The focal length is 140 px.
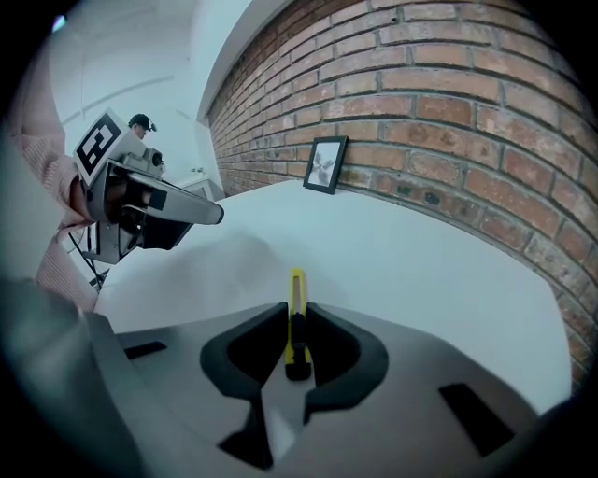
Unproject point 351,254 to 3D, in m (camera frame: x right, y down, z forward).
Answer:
(0.067, 0.022, 0.175)

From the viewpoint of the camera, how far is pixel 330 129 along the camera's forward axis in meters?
0.326

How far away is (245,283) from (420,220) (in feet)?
1.034

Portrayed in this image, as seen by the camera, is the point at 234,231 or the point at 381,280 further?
the point at 234,231

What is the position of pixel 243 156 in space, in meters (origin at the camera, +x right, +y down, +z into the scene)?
(-0.375, -0.535, 0.820)

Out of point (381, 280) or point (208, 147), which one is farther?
point (208, 147)

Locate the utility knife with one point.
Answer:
(296,285)

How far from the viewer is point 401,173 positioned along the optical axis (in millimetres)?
247

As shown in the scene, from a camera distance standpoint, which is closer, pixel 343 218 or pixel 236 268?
pixel 236 268

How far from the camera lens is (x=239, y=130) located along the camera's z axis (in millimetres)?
721

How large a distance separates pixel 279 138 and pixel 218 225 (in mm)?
441

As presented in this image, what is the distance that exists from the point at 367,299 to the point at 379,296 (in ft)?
0.045

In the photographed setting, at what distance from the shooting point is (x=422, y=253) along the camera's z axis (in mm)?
161

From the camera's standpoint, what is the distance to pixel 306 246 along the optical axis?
195 millimetres

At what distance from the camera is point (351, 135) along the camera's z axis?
0.960 ft

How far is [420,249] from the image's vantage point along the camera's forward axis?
167 mm

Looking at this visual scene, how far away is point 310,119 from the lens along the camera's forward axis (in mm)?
355

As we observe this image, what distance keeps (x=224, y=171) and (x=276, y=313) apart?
65.37 inches
